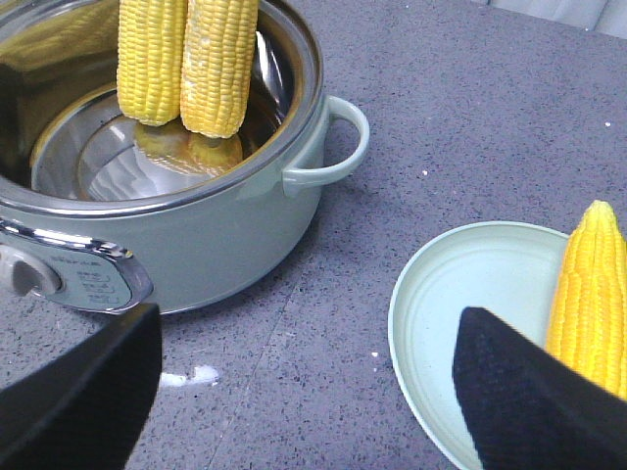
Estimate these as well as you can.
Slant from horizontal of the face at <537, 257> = 25 deg
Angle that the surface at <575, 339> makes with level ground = 38 deg
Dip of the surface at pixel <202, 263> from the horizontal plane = 86 deg
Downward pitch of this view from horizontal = 56 deg
